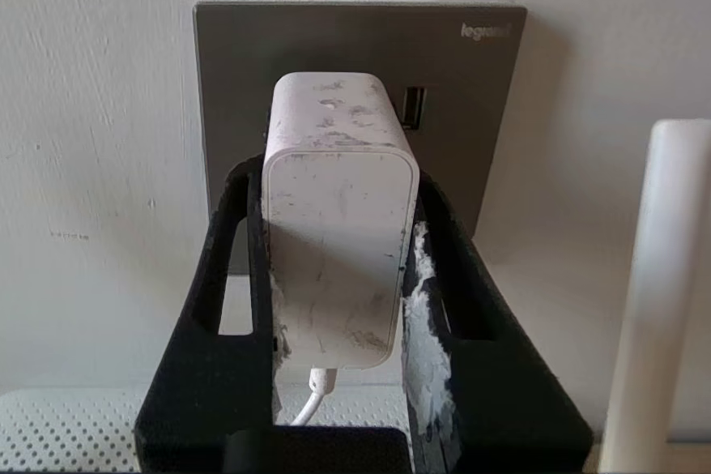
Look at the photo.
10 mm wide hole, the white adapter located at <340, 226> pass or not
Answer yes or no.
No.
real length of the white adapter located at <340, 226>? I need it in mm.
64
What depth would a depth sensor at the camera report for the dark grey wall socket located at <360, 48>? I need it in mm.
138
Let me check the distance from the white adapter located at <340, 226> to the dark grey wall socket located at <360, 48>. I need it in mm.
62
